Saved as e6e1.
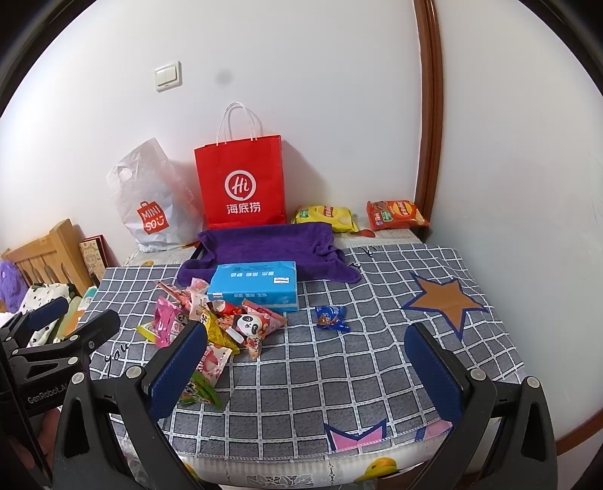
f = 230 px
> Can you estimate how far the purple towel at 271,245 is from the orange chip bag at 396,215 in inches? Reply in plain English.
Close to 15.4 inches.
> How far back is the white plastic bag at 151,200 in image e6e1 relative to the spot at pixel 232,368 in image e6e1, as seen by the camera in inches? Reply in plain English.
by 8.5 inches
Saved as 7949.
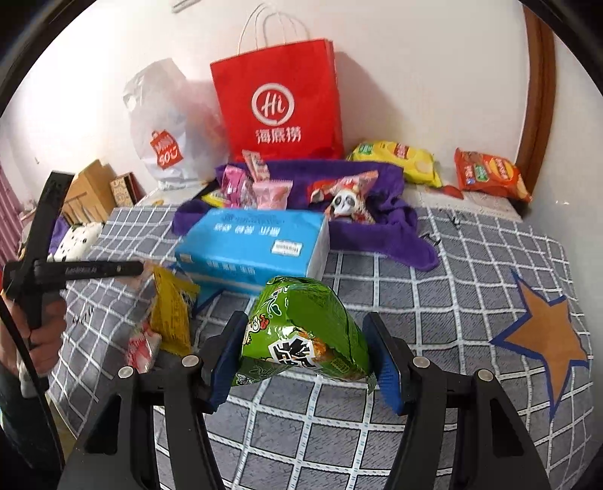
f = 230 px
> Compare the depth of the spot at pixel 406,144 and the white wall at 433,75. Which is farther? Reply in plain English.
That would be the spot at pixel 406,144.
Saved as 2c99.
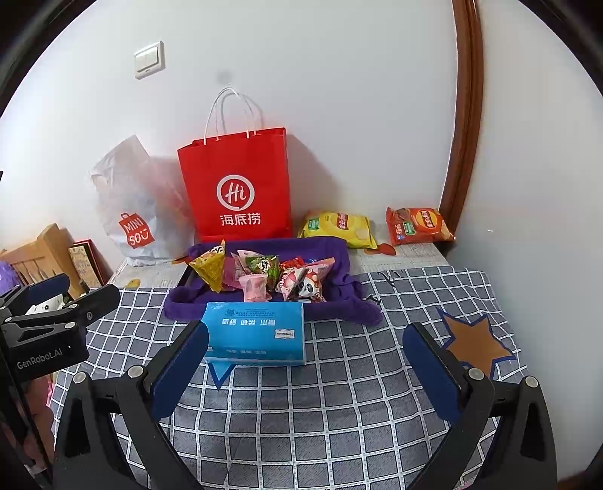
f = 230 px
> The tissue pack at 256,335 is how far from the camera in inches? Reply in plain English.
The camera is 11.7 inches from the tissue pack at 256,335.
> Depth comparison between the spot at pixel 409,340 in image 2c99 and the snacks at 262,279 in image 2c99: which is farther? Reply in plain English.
The snacks at 262,279 in image 2c99 sits farther back.
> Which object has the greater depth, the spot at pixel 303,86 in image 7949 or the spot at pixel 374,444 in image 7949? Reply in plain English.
The spot at pixel 303,86 in image 7949.
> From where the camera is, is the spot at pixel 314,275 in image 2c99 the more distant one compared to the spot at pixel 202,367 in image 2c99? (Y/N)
Y
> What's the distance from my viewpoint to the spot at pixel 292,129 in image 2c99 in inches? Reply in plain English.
Roughly 19.2 inches.
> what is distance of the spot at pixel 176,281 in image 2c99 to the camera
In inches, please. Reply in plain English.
It's roughly 18.6 inches from the lens.
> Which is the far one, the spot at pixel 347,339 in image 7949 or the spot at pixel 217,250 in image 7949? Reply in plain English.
My answer is the spot at pixel 217,250 in image 7949.
